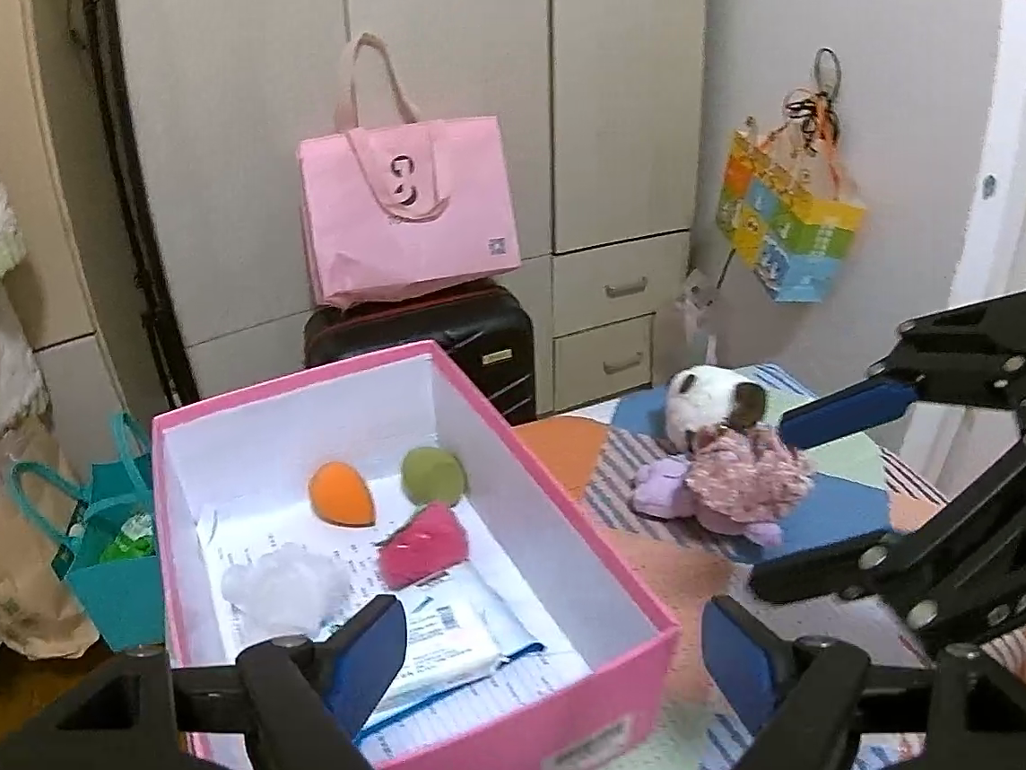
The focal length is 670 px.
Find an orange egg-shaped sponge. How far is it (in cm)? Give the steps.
Position in the image: (340, 495)
Edges: (333, 461), (347, 527)
Size in pixels = sqrt((347 - 333)**2 + (527 - 461)**2) = 67 px
True size ~ 4.7 cm
Distance = focal length * true size / size in pixels = 670 * 4.7 / 67 = 47.0 cm
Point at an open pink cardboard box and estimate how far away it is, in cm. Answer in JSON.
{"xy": [612, 581], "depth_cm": 31.4}
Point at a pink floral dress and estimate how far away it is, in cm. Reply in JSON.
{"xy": [728, 459], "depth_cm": 42.3}
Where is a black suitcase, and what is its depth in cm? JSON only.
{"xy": [484, 328], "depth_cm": 101.1}
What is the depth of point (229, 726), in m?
0.087
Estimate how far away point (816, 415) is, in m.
0.246
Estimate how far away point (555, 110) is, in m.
1.079
